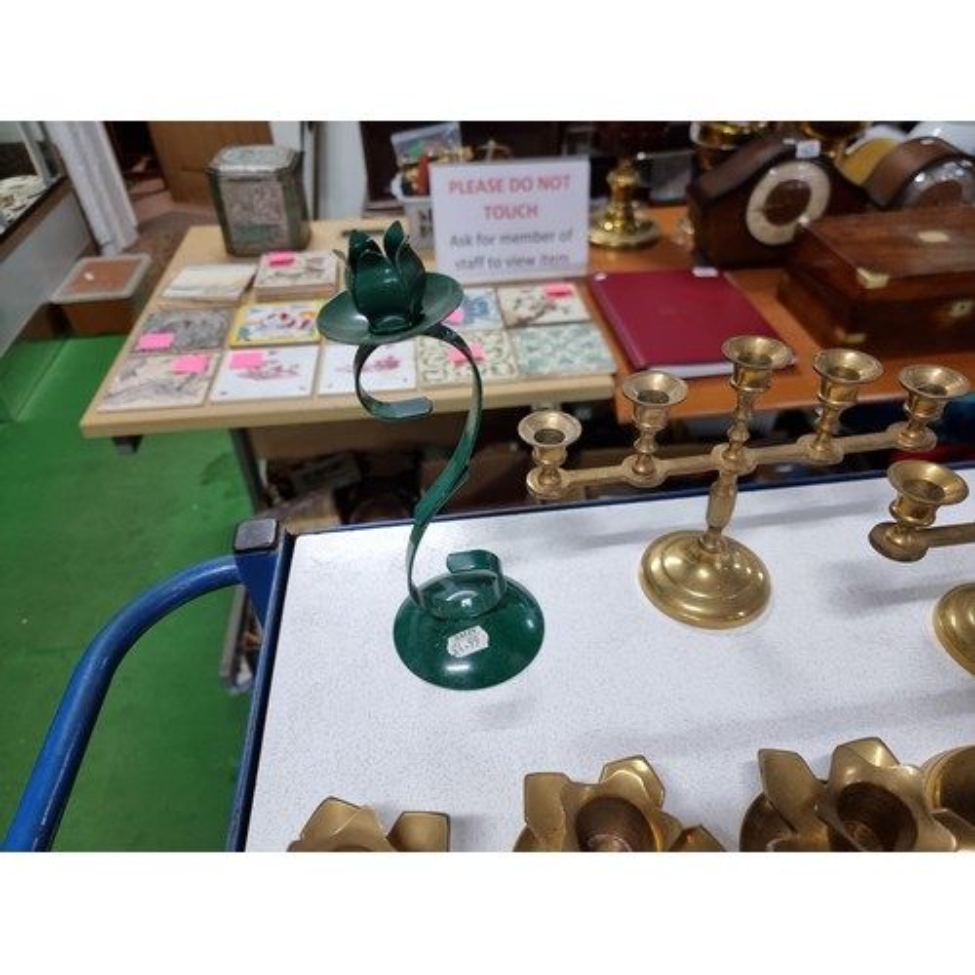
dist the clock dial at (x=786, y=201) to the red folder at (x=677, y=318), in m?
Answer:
0.24
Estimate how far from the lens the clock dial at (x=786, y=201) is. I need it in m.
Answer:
1.35
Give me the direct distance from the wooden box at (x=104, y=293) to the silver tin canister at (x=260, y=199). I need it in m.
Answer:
0.92
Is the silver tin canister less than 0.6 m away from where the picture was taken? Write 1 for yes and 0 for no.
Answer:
0
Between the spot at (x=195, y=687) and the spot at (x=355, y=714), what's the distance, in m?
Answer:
0.68
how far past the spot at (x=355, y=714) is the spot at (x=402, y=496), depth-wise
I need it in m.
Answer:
0.69
